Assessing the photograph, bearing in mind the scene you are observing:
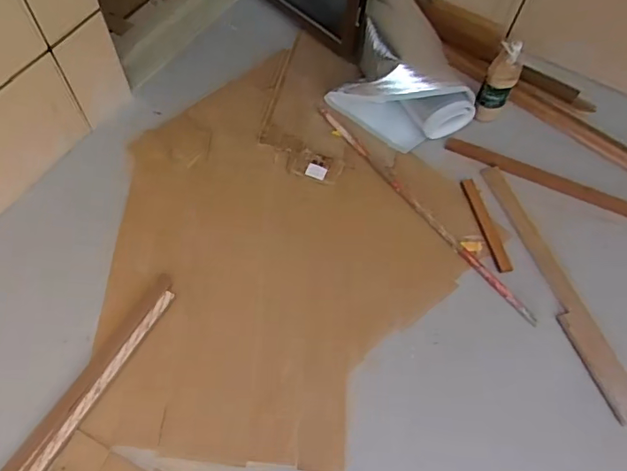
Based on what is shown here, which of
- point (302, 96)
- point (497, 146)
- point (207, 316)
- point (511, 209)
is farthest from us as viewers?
point (497, 146)

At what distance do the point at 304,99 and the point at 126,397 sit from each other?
122.1 centimetres

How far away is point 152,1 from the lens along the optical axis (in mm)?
2038

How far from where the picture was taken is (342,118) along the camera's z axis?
6.139ft

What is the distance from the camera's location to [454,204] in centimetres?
175.3

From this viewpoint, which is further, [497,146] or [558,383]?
[497,146]

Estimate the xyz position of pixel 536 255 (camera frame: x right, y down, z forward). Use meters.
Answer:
(0.668, 0.067, 1.655)

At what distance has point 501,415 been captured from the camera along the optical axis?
1.538 m

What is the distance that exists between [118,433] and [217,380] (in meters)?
0.325

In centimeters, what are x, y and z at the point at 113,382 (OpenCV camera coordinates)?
(-60.7, 44.5, 141.1)

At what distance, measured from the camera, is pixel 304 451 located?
1378mm

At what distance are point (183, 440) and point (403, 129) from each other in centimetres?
126.8

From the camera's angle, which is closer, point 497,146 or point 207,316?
point 207,316

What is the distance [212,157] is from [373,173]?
58.1cm

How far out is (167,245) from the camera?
1620 millimetres

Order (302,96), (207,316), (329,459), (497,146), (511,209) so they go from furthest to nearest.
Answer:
(497,146) > (302,96) > (511,209) > (207,316) > (329,459)

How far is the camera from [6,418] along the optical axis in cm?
133.7

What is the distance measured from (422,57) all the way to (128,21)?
1.164 m

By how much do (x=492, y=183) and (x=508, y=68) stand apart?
1.198 ft

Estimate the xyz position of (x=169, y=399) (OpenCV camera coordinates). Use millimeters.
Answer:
(-432, 491, 1412)

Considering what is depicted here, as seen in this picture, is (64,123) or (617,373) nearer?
(617,373)

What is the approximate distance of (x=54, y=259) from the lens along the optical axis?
5.329ft

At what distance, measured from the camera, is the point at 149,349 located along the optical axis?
1468mm
